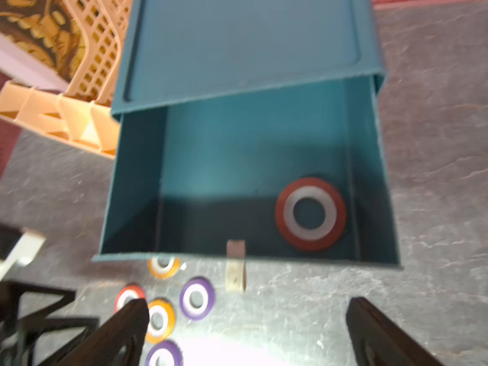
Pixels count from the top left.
Q1. Measured side to side, is the purple roll at pixel (197, 285) larger than 8 cm? Answer yes or no.
A1. no

